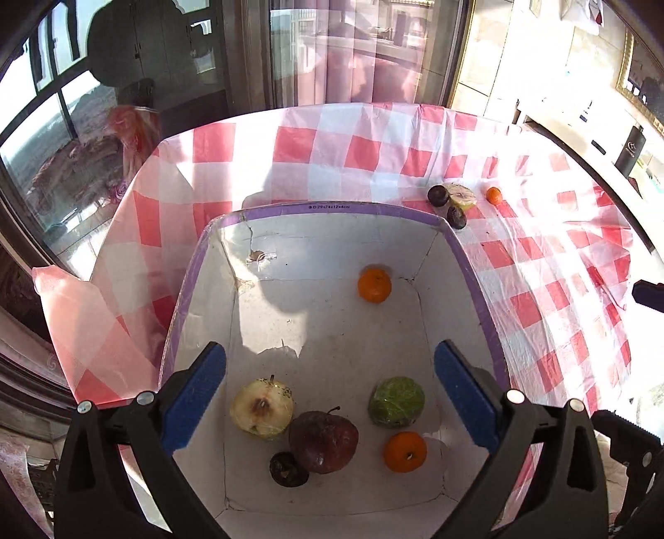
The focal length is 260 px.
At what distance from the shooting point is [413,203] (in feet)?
1.415

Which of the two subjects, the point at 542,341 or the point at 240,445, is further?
the point at 542,341

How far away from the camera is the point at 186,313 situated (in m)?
0.187

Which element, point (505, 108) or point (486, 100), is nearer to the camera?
point (486, 100)

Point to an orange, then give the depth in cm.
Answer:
(405, 452), 19.0 cm

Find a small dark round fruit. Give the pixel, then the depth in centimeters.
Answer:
(289,469), 18.7 centimeters

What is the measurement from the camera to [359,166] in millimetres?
384

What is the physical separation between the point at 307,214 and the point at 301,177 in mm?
144

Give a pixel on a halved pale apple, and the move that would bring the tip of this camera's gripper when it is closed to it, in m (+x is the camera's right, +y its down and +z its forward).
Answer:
[262,409], offset (-0.065, 0.094, 0.082)

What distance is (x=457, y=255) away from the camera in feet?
0.742

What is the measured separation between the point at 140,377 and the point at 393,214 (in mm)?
269

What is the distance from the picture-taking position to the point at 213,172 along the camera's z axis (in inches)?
11.79

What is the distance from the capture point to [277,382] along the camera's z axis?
0.238 metres

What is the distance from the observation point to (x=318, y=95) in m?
0.532

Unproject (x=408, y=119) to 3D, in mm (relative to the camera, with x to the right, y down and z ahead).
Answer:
(123, -243, 340)

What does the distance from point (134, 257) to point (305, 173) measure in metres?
0.270

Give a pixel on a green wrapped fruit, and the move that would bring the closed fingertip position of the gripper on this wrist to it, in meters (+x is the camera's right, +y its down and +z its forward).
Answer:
(396, 402), offset (0.065, 0.093, 0.093)

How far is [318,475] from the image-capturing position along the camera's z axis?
202 millimetres

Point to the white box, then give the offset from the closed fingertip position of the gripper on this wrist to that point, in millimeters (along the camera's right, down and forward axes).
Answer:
(474, 291), offset (129, -19, 73)

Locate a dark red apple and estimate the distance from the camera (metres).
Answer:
(324, 442), 0.174 metres

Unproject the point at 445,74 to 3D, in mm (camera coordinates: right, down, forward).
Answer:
(301, -522, 471)

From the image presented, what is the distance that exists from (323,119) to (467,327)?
0.312m
